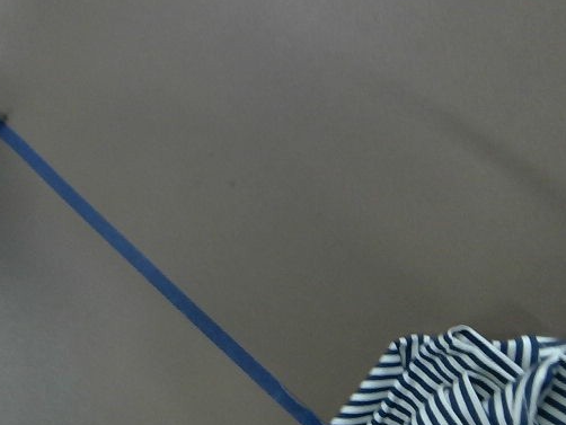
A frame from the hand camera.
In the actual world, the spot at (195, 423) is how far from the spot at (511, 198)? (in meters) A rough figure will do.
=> Close to 0.21 meters.
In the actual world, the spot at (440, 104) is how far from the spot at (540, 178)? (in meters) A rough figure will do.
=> Close to 0.06 meters.
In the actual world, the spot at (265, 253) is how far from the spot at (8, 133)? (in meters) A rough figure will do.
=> Close to 0.19 meters.
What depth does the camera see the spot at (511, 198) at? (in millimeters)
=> Its depth is about 245 millimeters.
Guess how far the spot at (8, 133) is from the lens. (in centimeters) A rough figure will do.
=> Its depth is about 33 centimeters.
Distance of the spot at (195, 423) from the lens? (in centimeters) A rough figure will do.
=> Somewhere near 30 centimeters.
